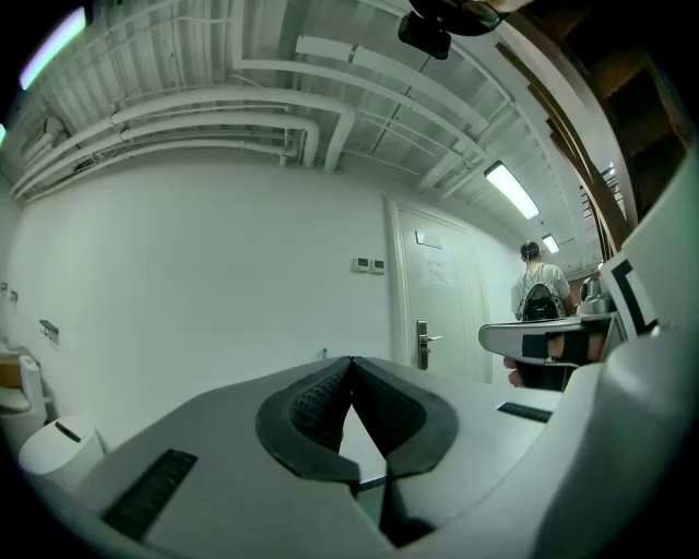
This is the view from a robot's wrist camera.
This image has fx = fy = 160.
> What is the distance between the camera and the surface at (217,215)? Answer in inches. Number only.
32.3
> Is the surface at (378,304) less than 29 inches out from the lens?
No
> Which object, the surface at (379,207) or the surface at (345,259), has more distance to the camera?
surface at (379,207)
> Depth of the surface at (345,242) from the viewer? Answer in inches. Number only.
41.6
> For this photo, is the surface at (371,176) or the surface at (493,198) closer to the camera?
surface at (371,176)
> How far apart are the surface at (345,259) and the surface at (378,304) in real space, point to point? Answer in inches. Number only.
13.7
